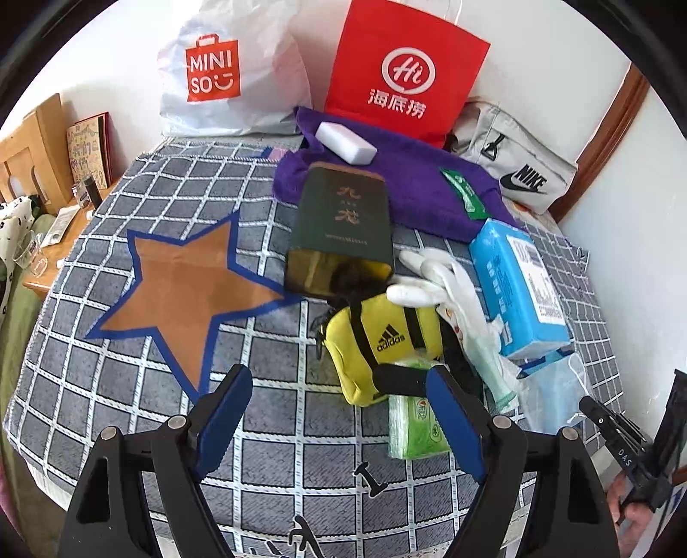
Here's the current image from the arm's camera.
Quick check: how far is the spot at pixel (146,235) from the spot at pixel (438,199)? (Unit: m)

0.379 m

Which has the larger distance to the camera, the spot at pixel (438,199) or the spot at pixel (121,270)?

The spot at pixel (438,199)

I need the actual distance from the spot at pixel (177,188) to the spot at pixel (311,372), not the on-screen one. (Unit: m)

0.267 m

How far off is the spot at pixel (146,235) from whoever took this picture? (Unit: m)

0.213 m

Straight-line distance, the spot at pixel (479,156) to the spot at pixel (226,511)? (Unit: m)

0.610 m

How far is the spot at pixel (479,156) from me, looking through this camera? (Unit: m)

0.400 m

Do you think the spot at pixel (311,372) or the spot at pixel (177,188) is closer to the camera?

The spot at pixel (311,372)

Could you estimate how far the spot at pixel (226,511) is from the camera? (Unit: m)

0.124 m

